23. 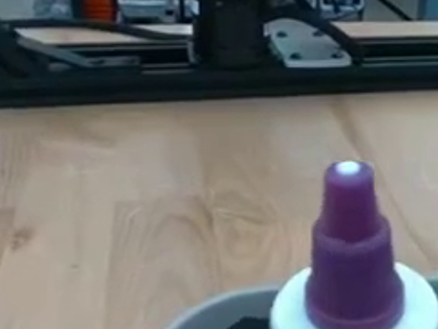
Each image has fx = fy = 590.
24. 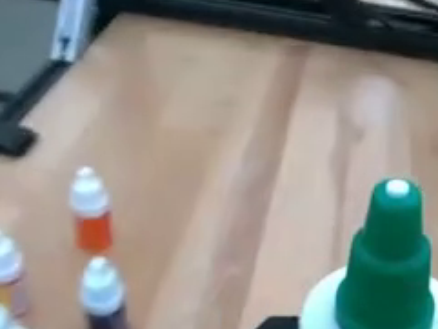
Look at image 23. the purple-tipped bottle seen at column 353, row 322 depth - 8.2cm.
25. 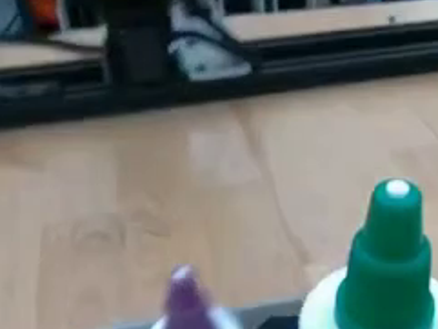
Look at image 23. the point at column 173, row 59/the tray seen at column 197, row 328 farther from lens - The point at column 173, row 59.
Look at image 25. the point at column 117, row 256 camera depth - 34.7cm.
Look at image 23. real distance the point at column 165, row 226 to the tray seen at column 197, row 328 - 17.3cm.
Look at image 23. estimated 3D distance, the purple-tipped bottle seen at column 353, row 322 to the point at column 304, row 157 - 26.9cm.
